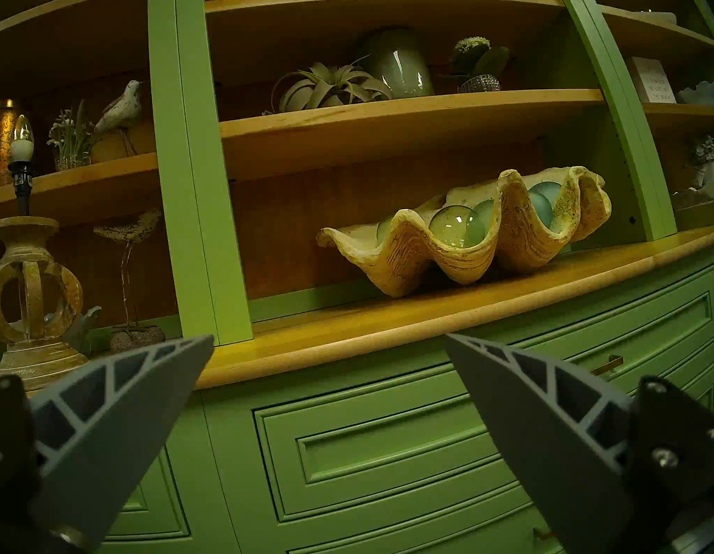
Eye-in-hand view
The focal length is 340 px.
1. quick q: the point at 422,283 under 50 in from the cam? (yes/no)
Yes
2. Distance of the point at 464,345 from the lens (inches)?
4.0
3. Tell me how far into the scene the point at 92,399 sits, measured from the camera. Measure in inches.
2.6
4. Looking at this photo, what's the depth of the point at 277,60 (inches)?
28.0
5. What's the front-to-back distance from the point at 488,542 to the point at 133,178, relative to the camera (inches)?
3.6
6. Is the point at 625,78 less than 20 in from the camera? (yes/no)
No
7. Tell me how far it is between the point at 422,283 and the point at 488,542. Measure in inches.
16.9
